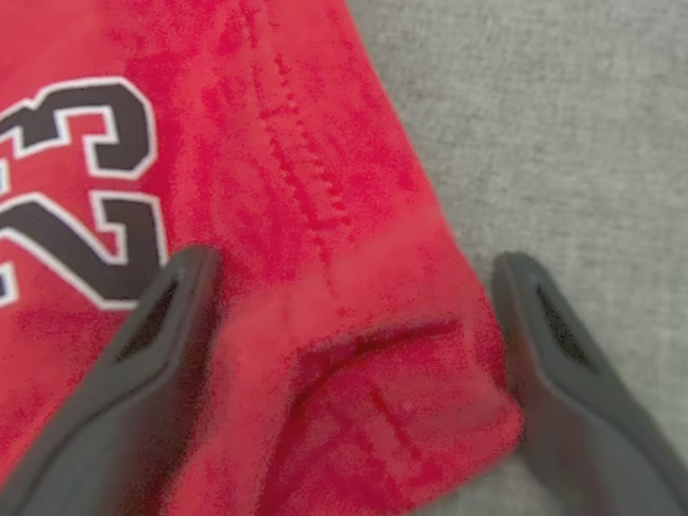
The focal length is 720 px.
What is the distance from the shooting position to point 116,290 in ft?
0.333

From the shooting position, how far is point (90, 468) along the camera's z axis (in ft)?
0.230

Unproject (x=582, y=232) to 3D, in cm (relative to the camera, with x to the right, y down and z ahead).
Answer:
(3.5, -0.4, 10.2)

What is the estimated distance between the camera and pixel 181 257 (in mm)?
98

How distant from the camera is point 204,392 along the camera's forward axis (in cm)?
9.2

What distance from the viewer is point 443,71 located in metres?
0.121

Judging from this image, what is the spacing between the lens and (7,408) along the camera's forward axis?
9.4 cm

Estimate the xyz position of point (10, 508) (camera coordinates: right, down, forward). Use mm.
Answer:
(-30, 23, 65)

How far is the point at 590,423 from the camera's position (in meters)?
0.074

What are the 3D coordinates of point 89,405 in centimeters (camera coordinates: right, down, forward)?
(-2.7, 1.6, 7.6)

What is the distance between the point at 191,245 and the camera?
0.100 m

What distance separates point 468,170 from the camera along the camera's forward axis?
0.109 meters
